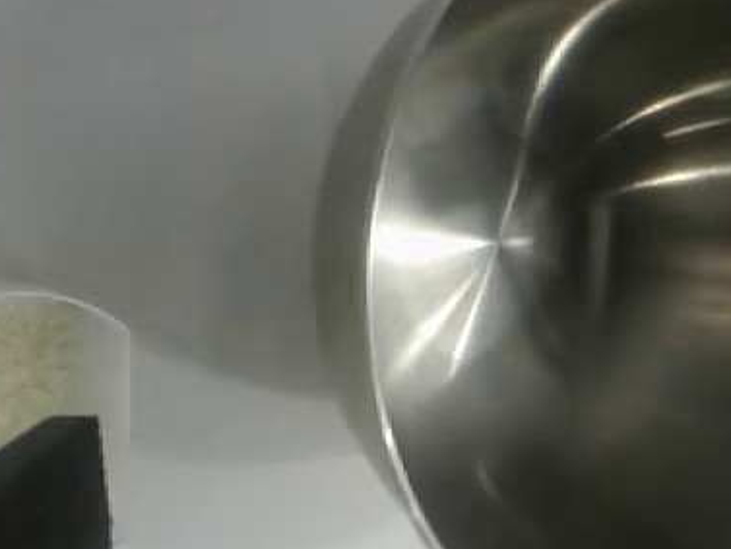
[INFO] the spot at x=76, y=433 depth (from camera): 12cm.
[INFO] dist the spot at x=82, y=435 to the spot at x=278, y=334: 24cm.
[INFO] far object the spot at x=260, y=542 vs the spot at x=714, y=132: The spot at x=260, y=542.
